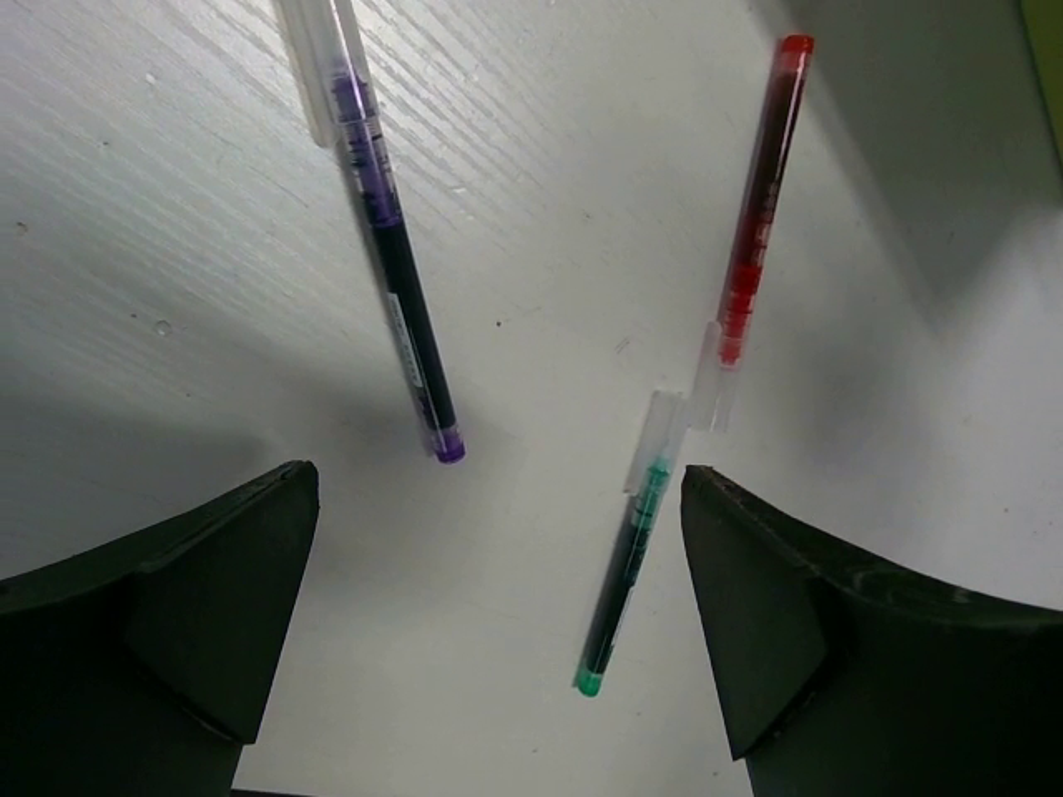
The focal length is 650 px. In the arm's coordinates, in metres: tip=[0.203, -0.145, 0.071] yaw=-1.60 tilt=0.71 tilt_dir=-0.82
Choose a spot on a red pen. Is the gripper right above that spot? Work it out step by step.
Red pen: at (724, 341)
Where the gripper would land: (399, 393)
Error right in the image: about 0.128 m
Error up in the image: about -0.002 m
Image right, in the arm's axes = (cos(yaw), sin(yaw)) = (cos(-1.60), sin(-1.60)) = (-0.029, -1.000)
Image up, in the arm's axes = (-sin(yaw), cos(yaw)) = (1.000, -0.029)
Move = error right * image right + error up * image up = 0.128 * (-0.029, -1.000) + (-0.002) * (1.000, -0.029) = (-0.006, -0.128) m
New position = tip + move = (0.203, -0.145) + (-0.006, -0.128) = (0.197, -0.273) m
Length of the move = sqrt((-0.006)^2 + (-0.128)^2) = 0.128 m
Lined up (within 0.02 m)? 0.128 >= 0.02, so no
